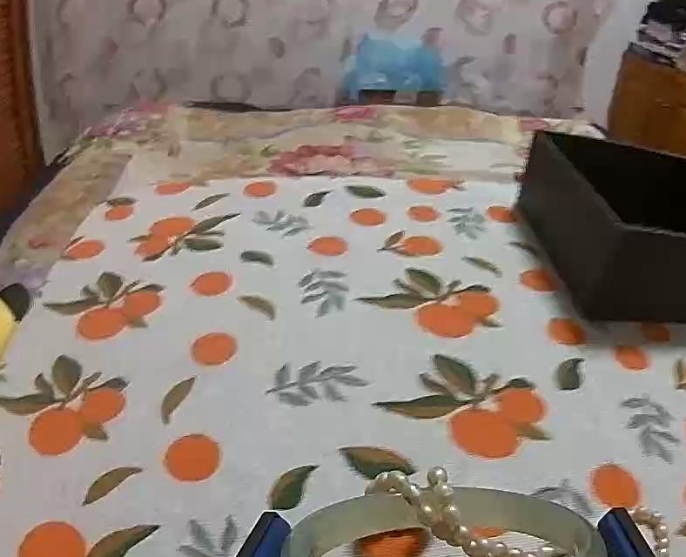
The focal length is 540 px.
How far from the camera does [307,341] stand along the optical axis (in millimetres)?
233

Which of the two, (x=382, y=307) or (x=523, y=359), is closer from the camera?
(x=523, y=359)

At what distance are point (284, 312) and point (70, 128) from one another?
217.8cm

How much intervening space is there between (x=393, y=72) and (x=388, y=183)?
176.6 cm

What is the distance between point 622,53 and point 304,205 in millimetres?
2296

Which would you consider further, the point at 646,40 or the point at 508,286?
the point at 646,40

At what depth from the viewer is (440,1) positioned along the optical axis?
1896mm

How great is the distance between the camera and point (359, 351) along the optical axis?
22.8 cm

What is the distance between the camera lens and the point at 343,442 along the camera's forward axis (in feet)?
0.62

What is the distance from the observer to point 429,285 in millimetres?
269

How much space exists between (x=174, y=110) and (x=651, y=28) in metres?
1.90

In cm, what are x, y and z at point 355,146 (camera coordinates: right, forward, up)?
(2.2, 124.1, 31.1)

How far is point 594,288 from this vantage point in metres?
0.24

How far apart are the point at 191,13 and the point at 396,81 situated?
32.99 inches

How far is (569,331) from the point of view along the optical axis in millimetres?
244

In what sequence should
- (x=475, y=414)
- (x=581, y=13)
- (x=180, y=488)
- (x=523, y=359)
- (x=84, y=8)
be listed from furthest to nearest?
(x=581, y=13), (x=84, y=8), (x=523, y=359), (x=475, y=414), (x=180, y=488)

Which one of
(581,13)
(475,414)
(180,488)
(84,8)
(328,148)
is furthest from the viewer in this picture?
(581,13)

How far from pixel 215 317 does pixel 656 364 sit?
0.701ft

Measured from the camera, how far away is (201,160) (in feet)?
3.81

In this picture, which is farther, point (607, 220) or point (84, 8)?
point (84, 8)

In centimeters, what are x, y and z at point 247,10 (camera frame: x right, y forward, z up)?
(-39.7, 184.2, 102.6)

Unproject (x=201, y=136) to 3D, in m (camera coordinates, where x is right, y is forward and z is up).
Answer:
(-0.354, 1.265, 0.357)

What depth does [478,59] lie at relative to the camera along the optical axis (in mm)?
2008
